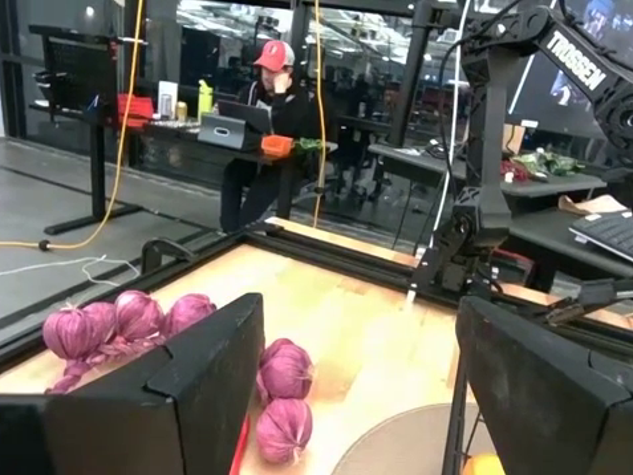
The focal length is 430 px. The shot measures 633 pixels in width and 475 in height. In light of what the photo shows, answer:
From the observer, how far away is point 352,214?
344.7 centimetres

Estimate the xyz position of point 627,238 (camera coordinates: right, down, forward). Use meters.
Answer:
(0.610, 0.001, 0.824)

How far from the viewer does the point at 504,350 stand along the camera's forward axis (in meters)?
0.081

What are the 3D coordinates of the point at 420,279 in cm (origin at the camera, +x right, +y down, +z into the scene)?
(17.3, 7.0, 71.5)

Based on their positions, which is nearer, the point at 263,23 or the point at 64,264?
the point at 64,264

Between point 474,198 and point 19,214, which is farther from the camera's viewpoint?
point 19,214

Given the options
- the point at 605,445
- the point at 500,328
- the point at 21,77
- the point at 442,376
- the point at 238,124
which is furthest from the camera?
the point at 21,77

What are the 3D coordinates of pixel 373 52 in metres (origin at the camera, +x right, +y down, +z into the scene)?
(0.418, -1.349, 3.115)

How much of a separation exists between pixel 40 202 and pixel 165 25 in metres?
1.748

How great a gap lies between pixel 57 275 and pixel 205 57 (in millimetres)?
2206

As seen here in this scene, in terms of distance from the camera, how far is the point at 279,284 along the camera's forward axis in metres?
0.716

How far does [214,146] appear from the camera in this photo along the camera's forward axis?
7.097 ft

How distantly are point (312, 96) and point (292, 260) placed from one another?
72.65 inches

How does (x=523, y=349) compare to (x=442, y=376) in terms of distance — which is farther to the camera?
(x=442, y=376)

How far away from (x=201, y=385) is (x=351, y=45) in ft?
11.163

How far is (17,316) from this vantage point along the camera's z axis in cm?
182.4

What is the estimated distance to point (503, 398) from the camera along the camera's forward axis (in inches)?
3.25

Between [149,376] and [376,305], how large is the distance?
25.52 inches

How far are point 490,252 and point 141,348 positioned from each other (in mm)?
500

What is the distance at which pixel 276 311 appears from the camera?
634 mm

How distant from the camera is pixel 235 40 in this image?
347.4 centimetres

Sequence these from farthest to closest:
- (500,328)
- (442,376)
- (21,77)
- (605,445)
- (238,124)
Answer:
1. (21,77)
2. (238,124)
3. (442,376)
4. (500,328)
5. (605,445)

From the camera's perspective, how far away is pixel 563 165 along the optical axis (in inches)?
52.70
